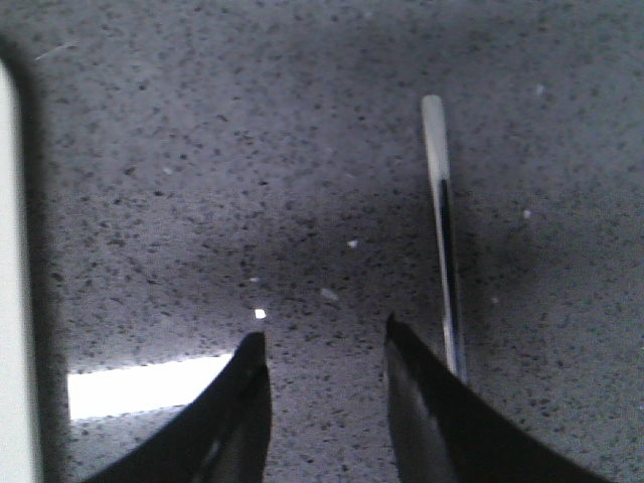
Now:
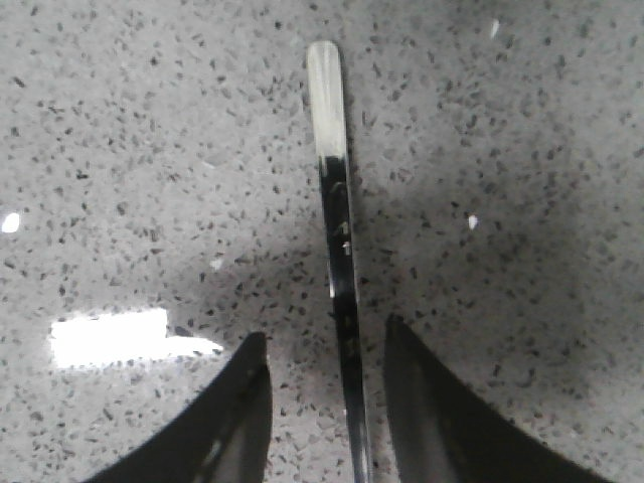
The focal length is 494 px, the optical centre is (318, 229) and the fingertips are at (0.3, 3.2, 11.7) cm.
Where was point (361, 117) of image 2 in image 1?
[454, 144]
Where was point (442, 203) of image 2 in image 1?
[507, 201]
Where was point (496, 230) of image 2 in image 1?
[543, 220]
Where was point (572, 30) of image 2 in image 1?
[587, 92]
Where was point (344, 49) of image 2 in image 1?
[444, 100]
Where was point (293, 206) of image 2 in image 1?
[407, 203]
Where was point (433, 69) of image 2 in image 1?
[501, 114]
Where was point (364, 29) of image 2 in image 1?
[457, 87]
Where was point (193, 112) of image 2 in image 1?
[342, 139]
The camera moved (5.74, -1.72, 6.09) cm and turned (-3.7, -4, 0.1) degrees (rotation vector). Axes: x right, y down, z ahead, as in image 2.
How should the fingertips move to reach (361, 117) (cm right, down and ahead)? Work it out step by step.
Match in image 1: (454, 144)
Lens distortion: small
Without the rotation = (454, 144) rotated by (3.7, 4, -0.1) degrees = (494, 108)
Shift in x = 494 - 361 = 133 px
Pixels from centre = 494 - 318 = 176 px
Depth = (focal length × move right - pixels from centre × move ahead) / shift = (494 × 5.74 - 176 × 6.09) / 133 = (2835.56 - 1071.84) / 133 = 1763.72 / 133 = 13.3 cm
Right of the camera = (x - centre x) × depth / focal length = (361 - 318) × 13.3 / 494 = 1.2 cm
Down from the camera = (y - centre y) × depth / focal length = (117 - 229) × 13.3 / 494 = -3.0 cm
Offset = (right, down, depth) - fingertips = (1.2, -3.0, 13.3) - (0.3, 3.2, 11.7) = (0.9, -6.2, 1.6) cm
Between the fingers? no
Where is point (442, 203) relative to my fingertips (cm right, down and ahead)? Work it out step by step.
Match in image 1: (507, 201)
Lens distortion: small
Without the rotation = (507, 201) rotated by (3.7, 4, -0.1) degrees = (549, 167)
Shift in x = 549 - 442 = 107 px
Pixels from centre = 549 - 318 = 231 px
Depth = (focal length × move right - pixels from centre × move ahead) / shift = (494 × 5.74 - 231 × 6.09) / 107 = (2835.56 - 1406.79) / 107 = 1428.77 / 107 = 13.4 cm
Right of the camera = (x - centre x) × depth / focal length = (442 - 318) × 13.4 / 494 = 3.4 cm
Down from the camera = (y - centre y) × depth / focal length = (203 - 229) × 13.4 / 494 = -0.7 cm
Offset = (right, down, depth) - fingertips = (3.4, -0.7, 13.4) - (0.3, 3.2, 11.7) = (3.1, -3.9, 1.7) cm
Between the fingers? no
